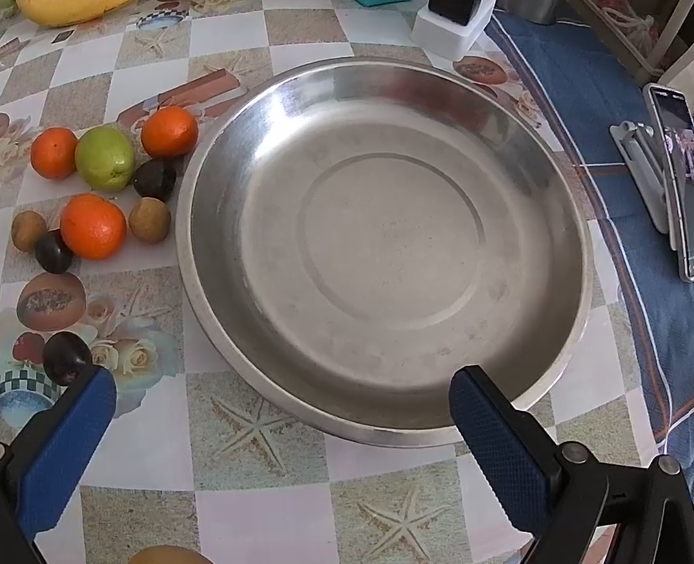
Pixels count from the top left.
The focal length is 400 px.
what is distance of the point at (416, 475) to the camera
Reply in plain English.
From the lens, the point at (416, 475) is about 7.1 inches away.
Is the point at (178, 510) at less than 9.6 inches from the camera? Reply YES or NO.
YES
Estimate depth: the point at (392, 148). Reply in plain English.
Along the camera's viewing axis, the point at (392, 148) is 9.8 inches out.
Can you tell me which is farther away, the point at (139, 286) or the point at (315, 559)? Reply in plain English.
As for the point at (139, 286) and the point at (315, 559), the farther away is the point at (139, 286).
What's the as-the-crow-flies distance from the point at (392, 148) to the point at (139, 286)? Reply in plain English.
Going straight from the point at (392, 148) to the point at (139, 286) covers 7.0 inches.
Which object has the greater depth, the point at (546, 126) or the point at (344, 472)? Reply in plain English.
Depth comparison of the point at (546, 126) and the point at (344, 472): the farther is the point at (546, 126).
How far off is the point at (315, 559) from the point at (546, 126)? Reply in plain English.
Straight-line distance, the point at (546, 126) to the point at (315, 559): 13.2 inches.
